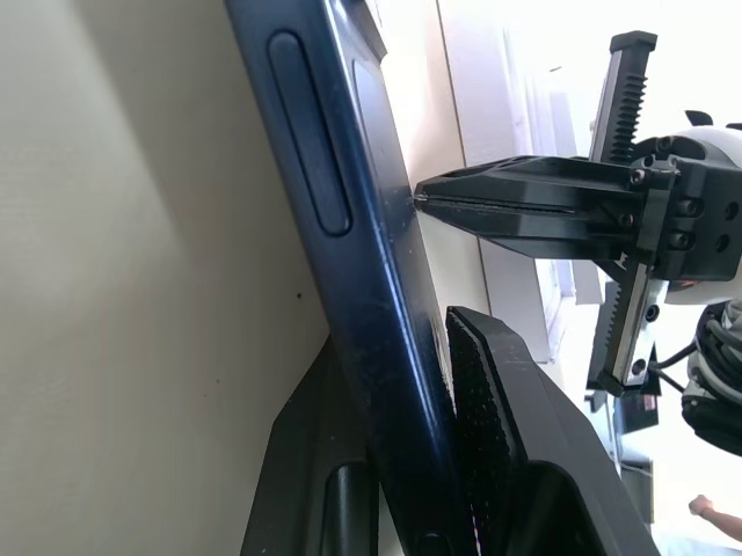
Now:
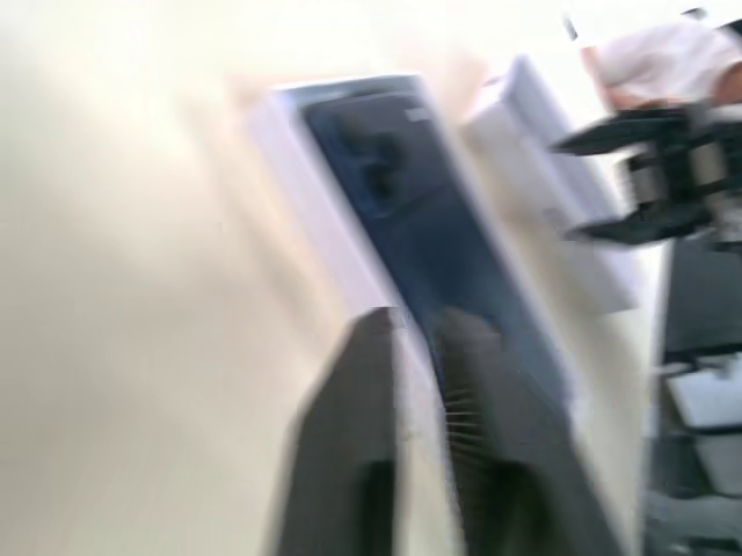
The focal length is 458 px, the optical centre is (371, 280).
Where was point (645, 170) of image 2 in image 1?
[661, 189]
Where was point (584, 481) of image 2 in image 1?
on the gripper
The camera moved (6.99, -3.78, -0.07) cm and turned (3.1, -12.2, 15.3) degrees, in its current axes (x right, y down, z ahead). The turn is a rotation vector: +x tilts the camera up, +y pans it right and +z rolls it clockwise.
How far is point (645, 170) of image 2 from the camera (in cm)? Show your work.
Same point in image 1: (661, 189)
Lens distortion: small
Without the rotation = (661, 189) rotated by (-3.1, 12.2, -15.3) degrees = (774, 102)
Parallax in x = 774 − 645 = 129 px
Pixels from centre = 774 − 371 = 403 px
Depth = (focal length × move right − pixels from centre × move ahead) / parallax = (458 × 6.99 − 403 × (-0.07)) / 129 = (3201.42 − (-28.21)) / 129 = 3229.63 / 129 = 25.0 cm
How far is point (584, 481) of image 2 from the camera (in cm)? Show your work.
Same point in image 1: it moves with the camera, so can't triangulate
Depth ≈ 6.1 cm
